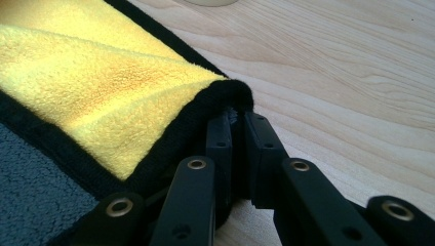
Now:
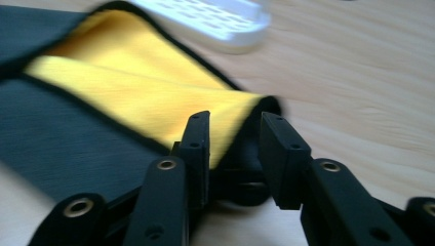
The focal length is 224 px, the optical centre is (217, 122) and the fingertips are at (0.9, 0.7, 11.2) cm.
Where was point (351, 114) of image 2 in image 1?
[352, 83]
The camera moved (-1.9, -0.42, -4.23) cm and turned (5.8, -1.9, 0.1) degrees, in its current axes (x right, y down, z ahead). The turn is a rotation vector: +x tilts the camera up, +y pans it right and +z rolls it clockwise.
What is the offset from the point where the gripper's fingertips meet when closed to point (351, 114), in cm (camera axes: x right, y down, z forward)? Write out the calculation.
Match in image 1: (352, 83)
Lens distortion: small
With the camera's turn undone = (352, 83) rotated by (-5.8, 1.9, -0.1) degrees = (361, 105)
Parallax in x = 361 - 351 = 10 px
Pixels from centre = 361 - 217 = 144 px
Depth = (focal length * move right - pixels from centre * move ahead) / parallax = (224 * (-1.9) - 144 * (-4.23)) / 10 = (-425.6 - (-609.12)) / 10 = 183.52 / 10 = 18.4 cm
Right of the camera ~ 11.2 cm
Down from the camera ~ -0.7 cm
From the fingertips = (right, down, depth) - fingertips = (11.2, -0.7, 18.4) - (0.9, 0.7, 11.2) = (10.3, -1.4, 7.2) cm
Between the fingers? no
